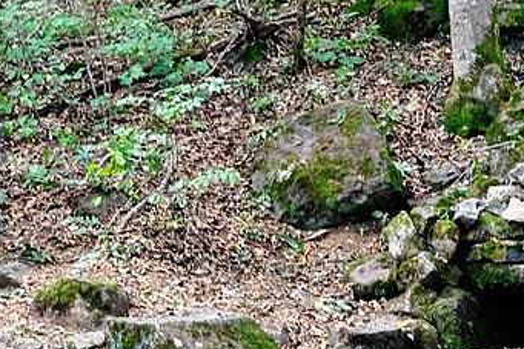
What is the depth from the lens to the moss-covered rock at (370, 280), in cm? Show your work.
Edges: (347, 278), (396, 278)
Real size parallel to the image plane ≈ 30.6 cm
Apparent size = 396 - 347 = 49 px
Focal length ≈ 1120 px
Distance from the camera = focal length × real size / apparent size = 1120 × 30.6 / 49 = 699.4 cm
